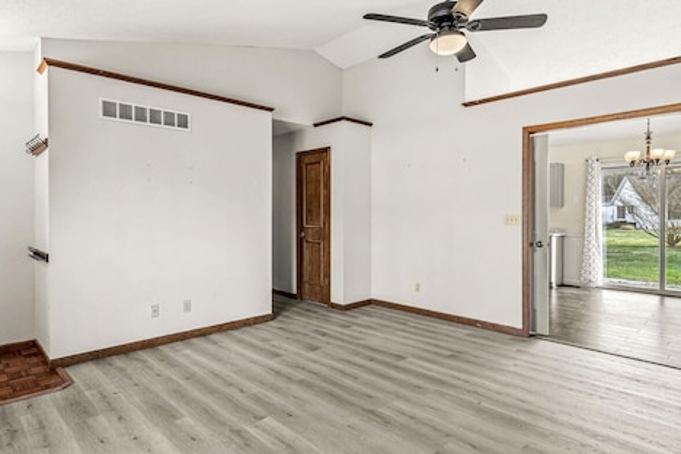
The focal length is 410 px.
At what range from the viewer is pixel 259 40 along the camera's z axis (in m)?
4.89

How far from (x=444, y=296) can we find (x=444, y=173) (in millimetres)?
1547

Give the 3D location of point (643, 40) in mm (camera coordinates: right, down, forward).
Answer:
(2849, -1756, 3833)

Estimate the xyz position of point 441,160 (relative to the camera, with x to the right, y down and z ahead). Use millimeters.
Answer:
(1289, -843, 5217)

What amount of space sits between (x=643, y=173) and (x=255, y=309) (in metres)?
7.05

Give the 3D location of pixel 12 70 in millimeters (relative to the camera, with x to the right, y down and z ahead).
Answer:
(-3268, -1560, 4121)

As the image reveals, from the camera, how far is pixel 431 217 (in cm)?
534

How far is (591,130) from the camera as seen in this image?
6584mm

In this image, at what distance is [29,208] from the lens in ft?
14.1

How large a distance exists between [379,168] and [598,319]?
11.4 ft

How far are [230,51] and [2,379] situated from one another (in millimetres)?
4039

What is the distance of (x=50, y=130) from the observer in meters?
3.62

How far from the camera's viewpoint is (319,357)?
3.90 metres

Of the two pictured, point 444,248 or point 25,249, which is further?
point 444,248

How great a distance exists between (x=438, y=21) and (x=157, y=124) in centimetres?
294

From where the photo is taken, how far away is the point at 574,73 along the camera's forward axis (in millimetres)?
4443

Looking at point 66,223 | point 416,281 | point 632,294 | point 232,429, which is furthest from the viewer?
point 632,294

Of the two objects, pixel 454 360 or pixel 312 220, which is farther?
pixel 312 220

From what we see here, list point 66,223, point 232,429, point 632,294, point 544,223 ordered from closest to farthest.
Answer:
point 232,429
point 66,223
point 544,223
point 632,294

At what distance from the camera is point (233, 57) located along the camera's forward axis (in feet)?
16.5

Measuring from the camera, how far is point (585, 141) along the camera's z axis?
777 cm

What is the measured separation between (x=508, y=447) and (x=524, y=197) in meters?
2.83

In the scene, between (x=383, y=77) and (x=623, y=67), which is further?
(x=383, y=77)
